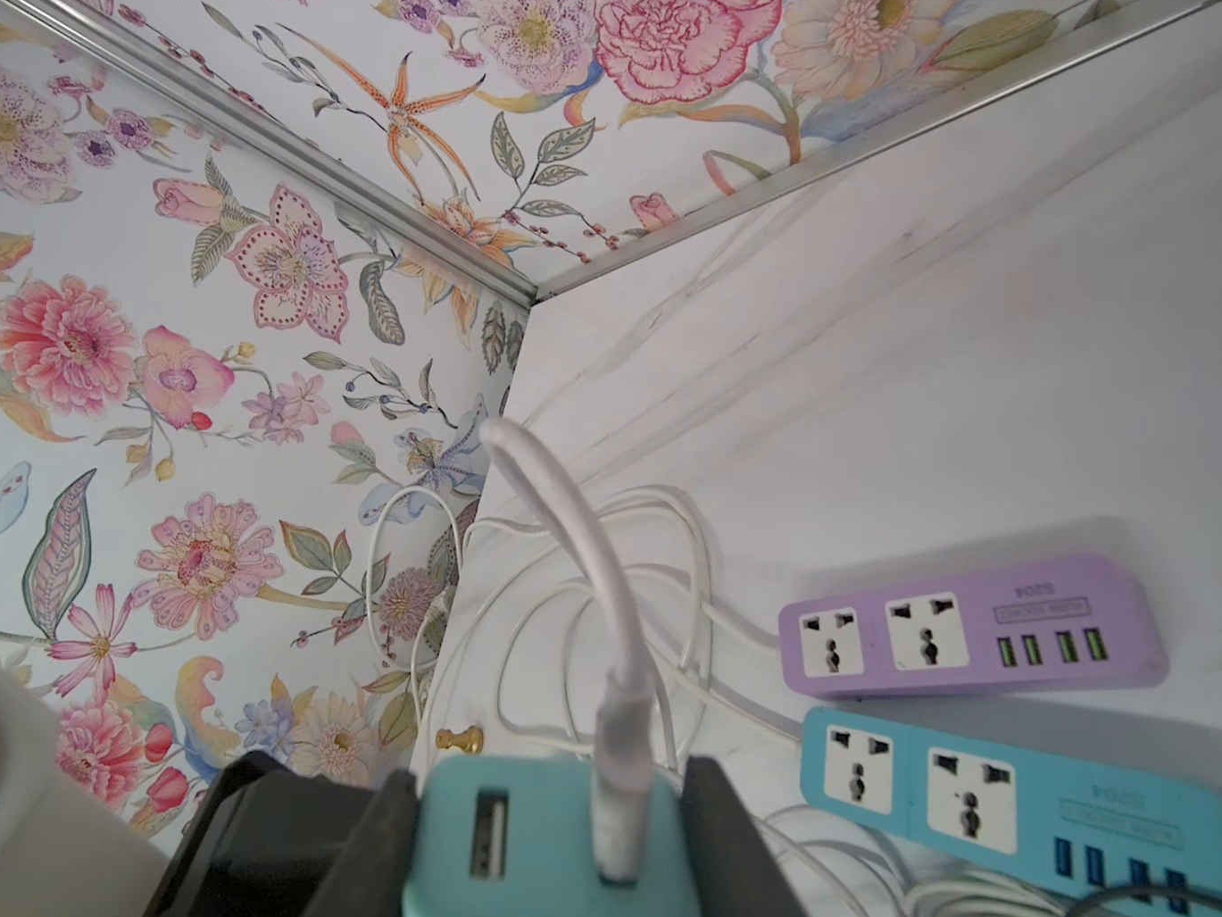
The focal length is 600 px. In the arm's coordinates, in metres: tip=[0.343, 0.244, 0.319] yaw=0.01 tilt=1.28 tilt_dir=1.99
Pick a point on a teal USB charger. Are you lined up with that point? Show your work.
Teal USB charger: pixel (545, 896)
Going straight down, the gripper lands at: (1102, 883)
Offset right in the image ≈ 0.014 m, ignoring height (the point only appears left of the landing spot because of the viewpoint)
Offset up in the image ≈ -0.010 m
Image right, in the arm's axes = (cos(yaw), sin(yaw)) = (cos(0.01), sin(0.01)) = (1.000, 0.010)
Image up, in the arm's axes = (-sin(yaw), cos(yaw)) = (-0.010, 1.000)
Move = offset right * image right + offset up * image up = 0.014 * (1.000, 0.010) + (-0.010) * (-0.010, 1.000) = (0.014, -0.010) m
Target = tip + move = (0.343, 0.244) + (0.014, -0.010) = (0.357, 0.234) m
Distance to move = sqrt(0.014^2 + (-0.010)^2) = 0.017 m
Lined up (within 0.02 m)? 0.017 < 0.02, so yes
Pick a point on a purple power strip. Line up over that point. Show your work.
Purple power strip: pixel (970, 628)
Going straight down, the gripper lands at: (1102, 883)
Offset right in the image ≈ -0.008 m
Offset up in the image ≈ 0.097 m
Image right, in the arm's axes = (cos(yaw), sin(yaw)) = (cos(0.01), sin(0.01)) = (1.000, 0.010)
Image up, in the arm's axes = (-sin(yaw), cos(yaw)) = (-0.010, 1.000)
Move = offset right * image right + offset up * image up = -0.008 * (1.000, 0.010) + 0.097 * (-0.010, 1.000) = (-0.009, 0.097) m
Target = tip + move = (0.343, 0.244) + (-0.009, 0.097) = (0.334, 0.341) m
Distance to move = sqrt((-0.009)^2 + 0.097^2) = 0.097 m
Lined up to begin with (within 0.02 m)? 0.097 >= 0.02, so no
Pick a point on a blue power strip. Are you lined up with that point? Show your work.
Blue power strip: pixel (1015, 821)
Going straight down, the gripper lands at: (1102, 883)
Offset right in the image ≈ -0.021 m
Offset up in the image ≈ 0.022 m
Image right, in the arm's axes = (cos(yaw), sin(yaw)) = (cos(0.01), sin(0.01)) = (1.000, 0.010)
Image up, in the arm's axes = (-sin(yaw), cos(yaw)) = (-0.010, 1.000)
Move = offset right * image right + offset up * image up = -0.021 * (1.000, 0.010) + 0.022 * (-0.010, 1.000) = (-0.021, 0.022) m
Target = tip + move = (0.343, 0.244) + (-0.021, 0.022) = (0.322, 0.266) m
Distance to move = sqrt((-0.021)^2 + 0.022^2) = 0.030 m
Lined up (within 0.02 m)? 0.030 >= 0.02, so no
